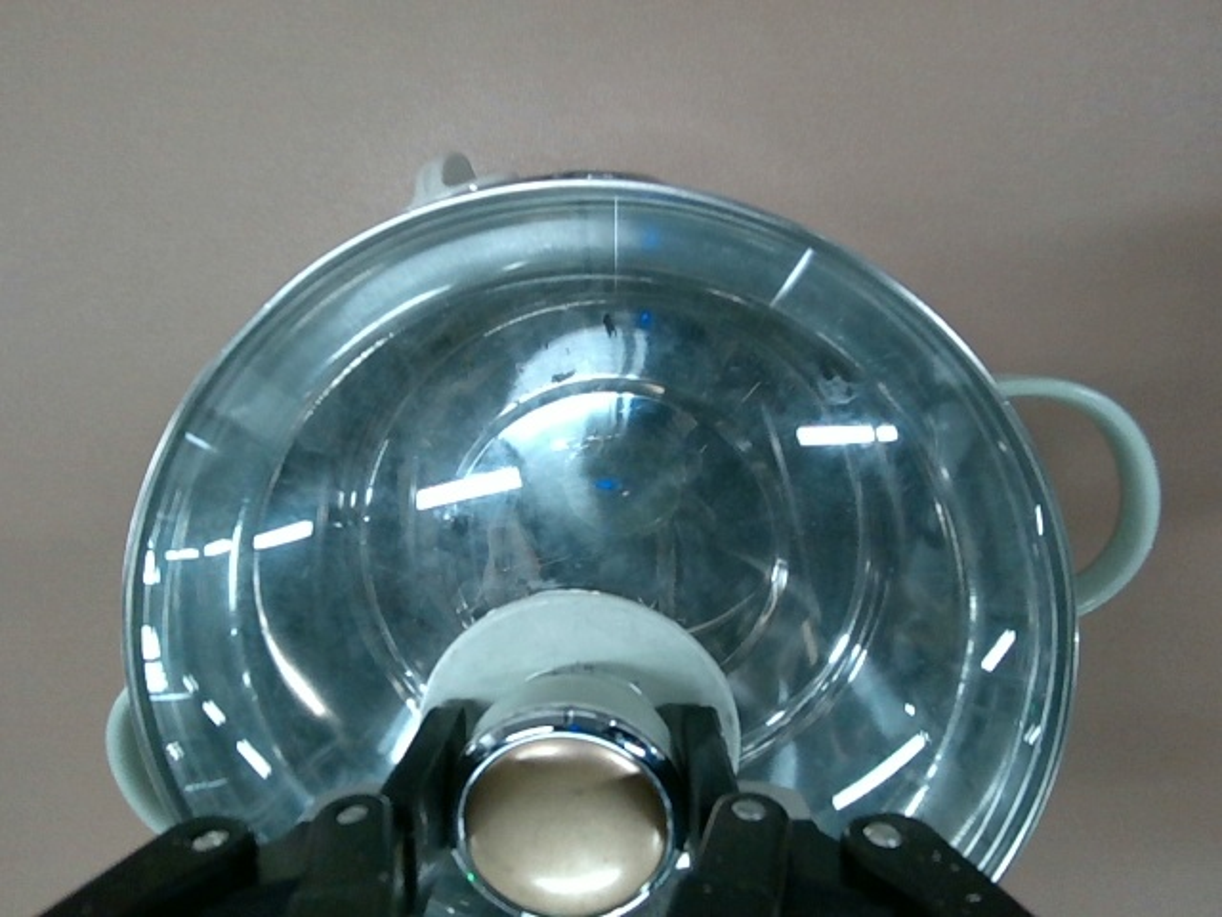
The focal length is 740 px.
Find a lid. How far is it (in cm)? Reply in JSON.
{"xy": [634, 390], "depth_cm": 21.8}
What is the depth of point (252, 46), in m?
0.29
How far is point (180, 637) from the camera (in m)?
0.20
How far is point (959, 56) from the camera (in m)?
0.28
